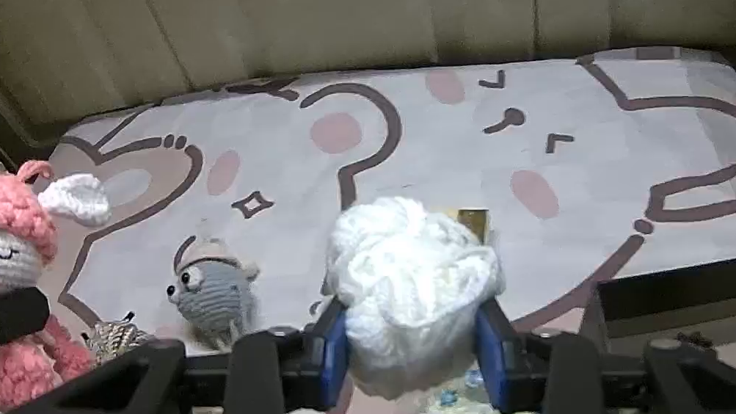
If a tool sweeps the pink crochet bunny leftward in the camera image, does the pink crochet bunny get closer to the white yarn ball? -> No.
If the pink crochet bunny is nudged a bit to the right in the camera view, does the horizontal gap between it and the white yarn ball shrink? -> Yes.
